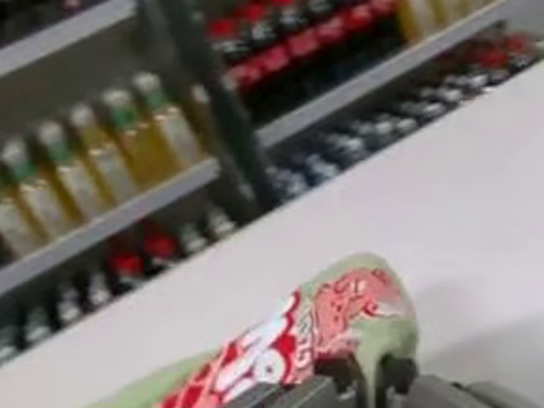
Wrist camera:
For pixel [110, 33] and pixel [161, 197], how much farther from the camera is the first? Answer: 21 centimetres
Could you work out the distance between pixel [350, 127] and pixel [110, 33]? Answer: 61 centimetres
the camera and pixel [231, 104] more than 290 centimetres apart? Answer: no
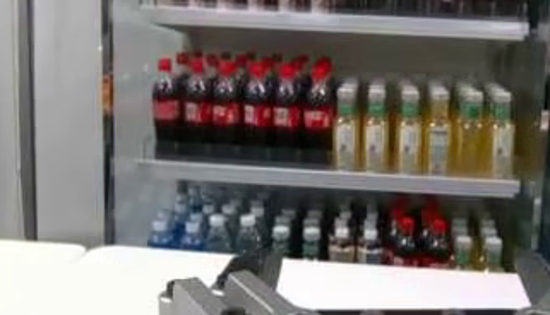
Could you work out the distance between pixel [60, 59] and pixel [235, 16]? Answer: 98 centimetres
the camera and pixel [252, 35] more than 300 centimetres apart? Answer: no
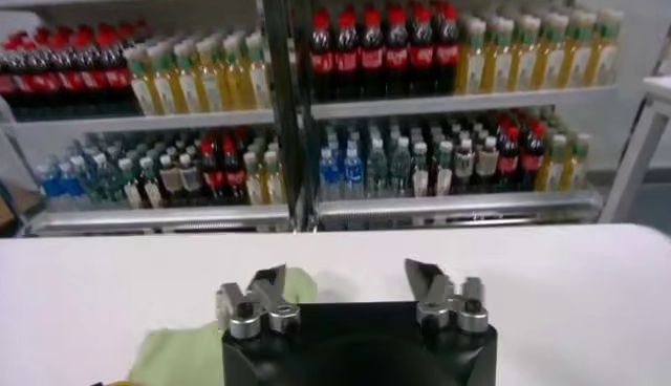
Could you work out the distance between pixel [88, 302] and pixel [545, 91]? Answer: 113 centimetres
the camera and pixel [567, 28] more than 40 centimetres apart? Answer: yes
